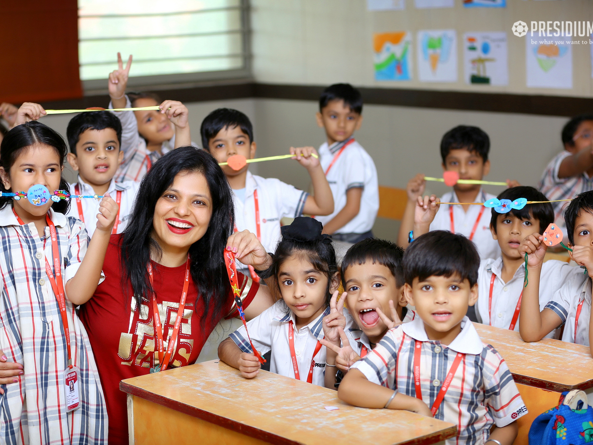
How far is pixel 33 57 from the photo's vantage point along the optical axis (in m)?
6.76

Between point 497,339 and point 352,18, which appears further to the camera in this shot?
point 352,18

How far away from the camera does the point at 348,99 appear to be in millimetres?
4502

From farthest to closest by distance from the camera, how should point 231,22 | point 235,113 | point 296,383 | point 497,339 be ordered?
point 231,22 → point 235,113 → point 497,339 → point 296,383

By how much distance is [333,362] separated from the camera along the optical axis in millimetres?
2260

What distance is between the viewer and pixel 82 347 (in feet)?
7.81

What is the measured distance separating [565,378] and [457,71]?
421cm

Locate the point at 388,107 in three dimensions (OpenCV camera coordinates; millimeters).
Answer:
(885, -1102, 6600)

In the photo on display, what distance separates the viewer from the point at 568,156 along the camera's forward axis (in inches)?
188

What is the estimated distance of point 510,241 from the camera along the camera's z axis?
116 inches

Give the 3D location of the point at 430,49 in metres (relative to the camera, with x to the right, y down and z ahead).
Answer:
(1.18, -1.51, 6.05)

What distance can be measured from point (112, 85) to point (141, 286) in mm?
1686

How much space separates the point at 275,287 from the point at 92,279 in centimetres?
70

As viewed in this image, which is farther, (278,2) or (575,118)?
(278,2)

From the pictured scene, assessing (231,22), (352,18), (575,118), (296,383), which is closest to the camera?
(296,383)

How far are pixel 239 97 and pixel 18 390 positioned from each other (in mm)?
6432

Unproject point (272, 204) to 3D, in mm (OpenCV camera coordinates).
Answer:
(-127, -96, 3625)

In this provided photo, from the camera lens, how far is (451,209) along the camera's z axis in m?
3.90

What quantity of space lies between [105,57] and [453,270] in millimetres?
6270

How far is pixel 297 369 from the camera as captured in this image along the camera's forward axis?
2.36 m

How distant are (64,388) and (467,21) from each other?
15.0ft

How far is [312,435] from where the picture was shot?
1674mm

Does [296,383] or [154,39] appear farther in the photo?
[154,39]
